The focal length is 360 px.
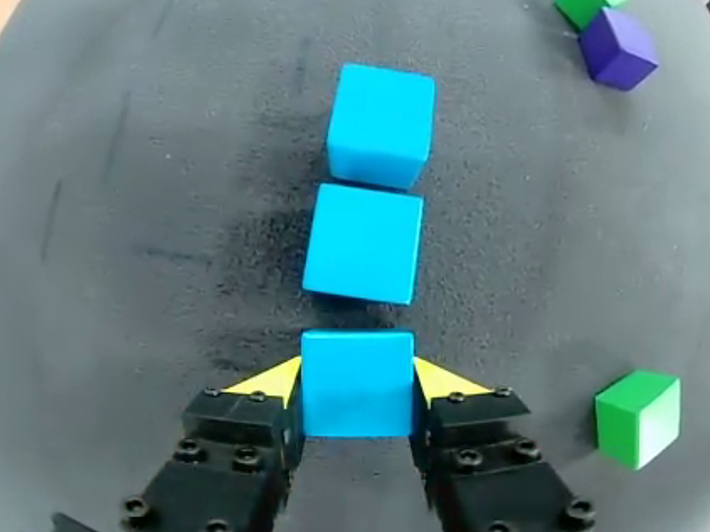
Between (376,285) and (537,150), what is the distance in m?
0.096

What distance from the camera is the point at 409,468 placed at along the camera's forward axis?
4.74 inches

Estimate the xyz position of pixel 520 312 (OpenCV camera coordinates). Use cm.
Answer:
(6.3, 1.9, 12.5)

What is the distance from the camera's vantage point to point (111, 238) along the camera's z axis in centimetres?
12.4

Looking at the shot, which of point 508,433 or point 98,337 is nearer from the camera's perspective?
point 508,433

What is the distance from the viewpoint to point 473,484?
0.192 feet

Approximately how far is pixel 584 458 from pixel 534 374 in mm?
59

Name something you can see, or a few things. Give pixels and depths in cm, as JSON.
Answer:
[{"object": "mid blue cube", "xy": [364, 246], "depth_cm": 9.7}]

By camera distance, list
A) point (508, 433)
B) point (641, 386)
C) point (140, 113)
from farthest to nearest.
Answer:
point (140, 113), point (641, 386), point (508, 433)

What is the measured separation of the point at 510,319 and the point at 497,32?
134 mm

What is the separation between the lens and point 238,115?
129 mm

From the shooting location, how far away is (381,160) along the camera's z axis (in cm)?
10.4

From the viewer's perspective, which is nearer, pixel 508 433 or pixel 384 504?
pixel 508 433

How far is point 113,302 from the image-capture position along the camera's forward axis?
0.401ft

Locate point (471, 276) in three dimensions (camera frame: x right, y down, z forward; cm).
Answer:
(4.3, 0.5, 12.6)

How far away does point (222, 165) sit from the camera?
12.8 centimetres

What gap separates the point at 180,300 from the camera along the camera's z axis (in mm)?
123

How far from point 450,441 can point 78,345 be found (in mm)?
152
